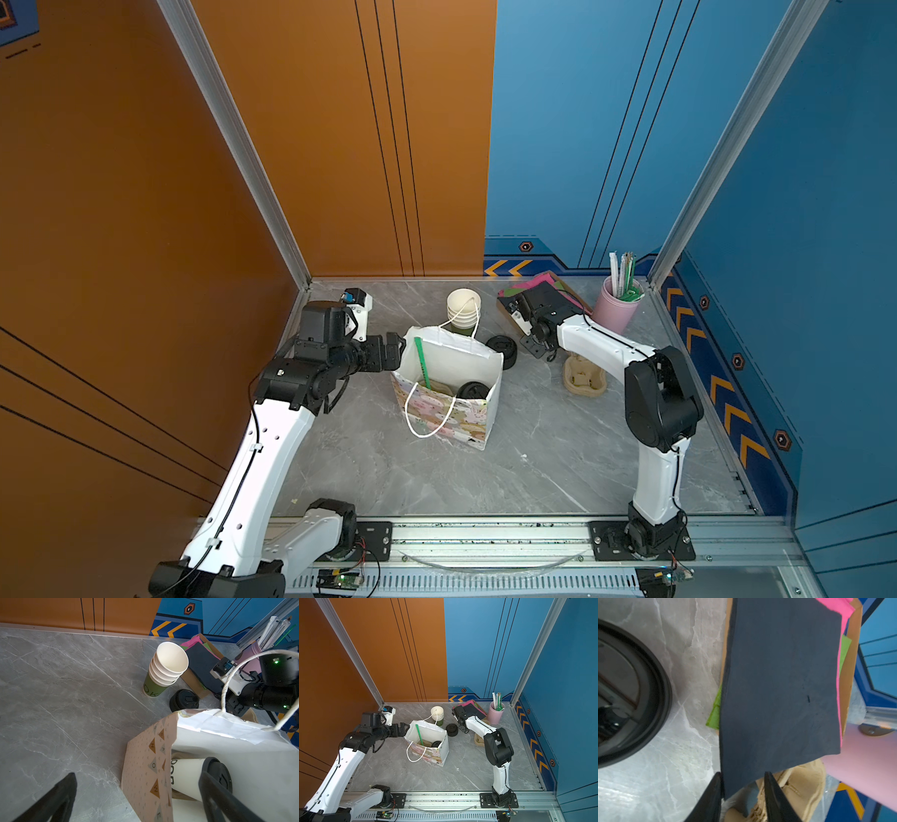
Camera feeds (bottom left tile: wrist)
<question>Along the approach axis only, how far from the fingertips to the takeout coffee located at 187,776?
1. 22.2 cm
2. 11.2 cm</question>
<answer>2</answer>
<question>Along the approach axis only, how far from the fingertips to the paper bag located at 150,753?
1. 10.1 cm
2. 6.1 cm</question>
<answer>2</answer>
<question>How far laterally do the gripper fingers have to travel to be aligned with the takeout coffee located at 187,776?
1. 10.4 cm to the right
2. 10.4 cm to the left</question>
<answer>1</answer>
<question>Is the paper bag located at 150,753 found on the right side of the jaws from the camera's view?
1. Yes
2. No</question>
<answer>1</answer>
